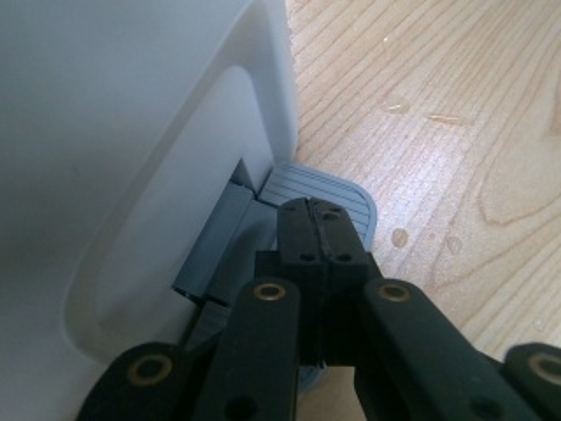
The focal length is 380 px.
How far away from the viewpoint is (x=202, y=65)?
7.3 cm

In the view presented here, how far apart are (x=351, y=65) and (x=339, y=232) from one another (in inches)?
3.89

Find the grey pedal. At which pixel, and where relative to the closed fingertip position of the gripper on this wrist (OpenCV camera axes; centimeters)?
[342,188], offset (1.4, -1.5, 1.1)

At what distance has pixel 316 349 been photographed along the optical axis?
76mm

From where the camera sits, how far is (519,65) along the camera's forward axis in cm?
14.5

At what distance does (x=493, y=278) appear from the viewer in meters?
0.114

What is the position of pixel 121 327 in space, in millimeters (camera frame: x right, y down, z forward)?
(-31, 23, 73)

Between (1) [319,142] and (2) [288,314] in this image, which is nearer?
(2) [288,314]

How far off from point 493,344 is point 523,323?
0.011 metres

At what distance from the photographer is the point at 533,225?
4.69 inches

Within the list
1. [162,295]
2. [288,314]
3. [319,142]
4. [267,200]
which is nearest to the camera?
[288,314]

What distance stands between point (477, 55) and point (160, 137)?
0.450 feet

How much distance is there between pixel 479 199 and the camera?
0.411 ft

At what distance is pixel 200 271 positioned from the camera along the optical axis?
92 millimetres

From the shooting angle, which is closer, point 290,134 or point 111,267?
point 111,267

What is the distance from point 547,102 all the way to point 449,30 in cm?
4.9

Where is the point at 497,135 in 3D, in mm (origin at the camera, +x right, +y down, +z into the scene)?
(75, -26, 134)

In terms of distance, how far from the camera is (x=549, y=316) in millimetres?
108
